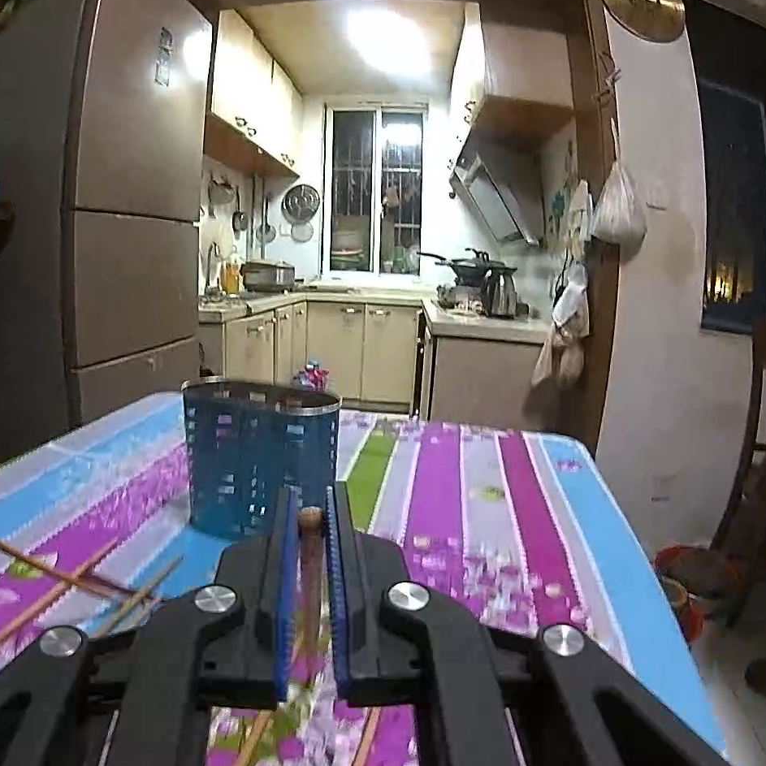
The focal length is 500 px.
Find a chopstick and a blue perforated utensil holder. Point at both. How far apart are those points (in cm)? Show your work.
Chopstick: pixel (104, 587), depth ~ 37.0 cm
Blue perforated utensil holder: pixel (257, 440), depth ~ 42.7 cm
Difference in the image plane ~ 17.9 cm
Depth difference = 42.7 - 37.0 = 5.7 cm
Straight-line distance = sqrt(difference in the image plane**2 + depth difference**2) = sqrt(17.9**2 + 5.7**2) = 18.8 cm
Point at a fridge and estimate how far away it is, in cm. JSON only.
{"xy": [81, 103], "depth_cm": 88.0}
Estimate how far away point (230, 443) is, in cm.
43.8
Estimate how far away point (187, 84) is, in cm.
124.8
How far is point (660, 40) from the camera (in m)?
1.10
